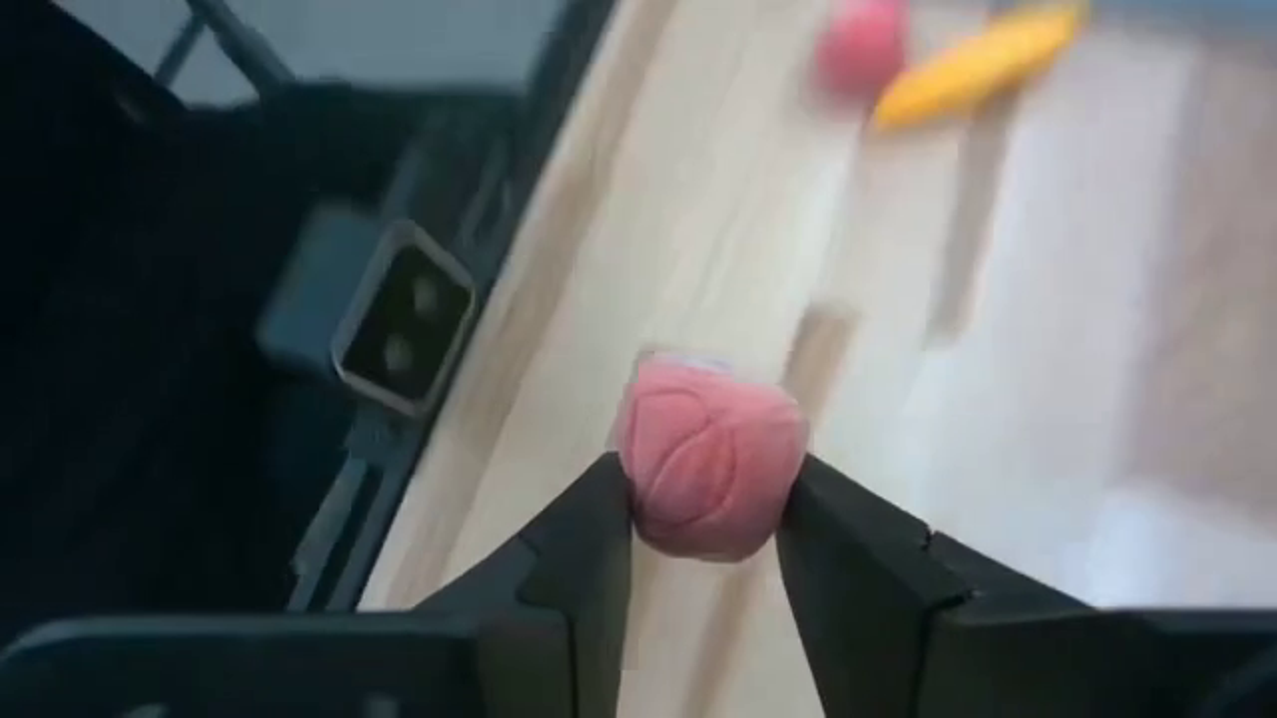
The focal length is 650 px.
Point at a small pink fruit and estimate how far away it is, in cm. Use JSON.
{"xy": [709, 459], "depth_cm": 8.9}
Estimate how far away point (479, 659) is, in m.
0.037
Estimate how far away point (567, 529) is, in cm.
7.5
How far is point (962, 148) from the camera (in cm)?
19.8
